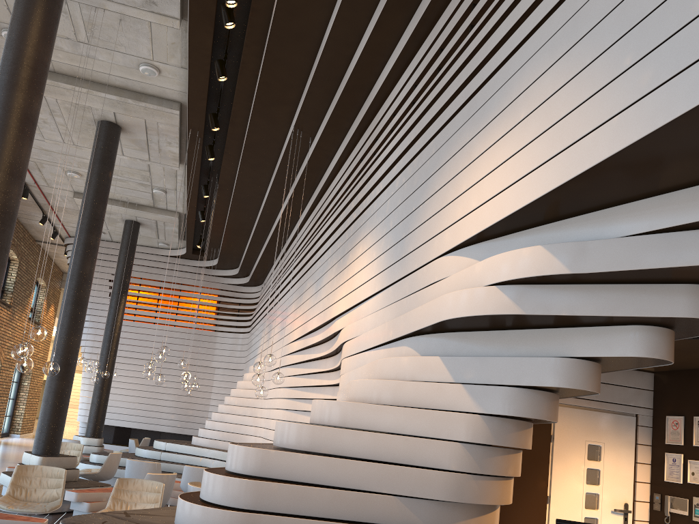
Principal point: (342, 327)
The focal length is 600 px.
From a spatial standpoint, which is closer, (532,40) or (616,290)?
(616,290)

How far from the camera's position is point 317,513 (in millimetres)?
3560

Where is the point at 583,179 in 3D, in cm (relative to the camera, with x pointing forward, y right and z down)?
(281, 113, -69)

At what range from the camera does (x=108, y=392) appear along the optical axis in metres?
14.2

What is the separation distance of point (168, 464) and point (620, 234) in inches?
407

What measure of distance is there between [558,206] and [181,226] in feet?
43.8

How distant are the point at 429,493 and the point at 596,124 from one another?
86.4 inches

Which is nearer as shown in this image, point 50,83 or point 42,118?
point 50,83

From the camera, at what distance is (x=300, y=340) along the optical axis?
29.9ft

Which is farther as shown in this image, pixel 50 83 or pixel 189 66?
pixel 50 83

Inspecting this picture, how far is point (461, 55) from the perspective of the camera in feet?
14.5

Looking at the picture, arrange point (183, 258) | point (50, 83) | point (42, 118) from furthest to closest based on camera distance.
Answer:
point (183, 258) > point (42, 118) > point (50, 83)

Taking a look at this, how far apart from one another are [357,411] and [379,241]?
88.8 inches

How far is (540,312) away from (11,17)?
5.19 meters

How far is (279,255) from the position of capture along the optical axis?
13935 mm

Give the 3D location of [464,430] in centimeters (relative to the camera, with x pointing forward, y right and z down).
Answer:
(365, 74, 63)

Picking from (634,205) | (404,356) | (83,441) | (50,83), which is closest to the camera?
(634,205)

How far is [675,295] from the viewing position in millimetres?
2975

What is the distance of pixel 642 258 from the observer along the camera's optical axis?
2.87 metres

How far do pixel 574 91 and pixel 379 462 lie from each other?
2401 mm

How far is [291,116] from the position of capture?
8349 millimetres

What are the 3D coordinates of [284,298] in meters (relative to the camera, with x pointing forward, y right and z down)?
(11.22, -1.07, -0.53)

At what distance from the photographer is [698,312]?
9.59 ft
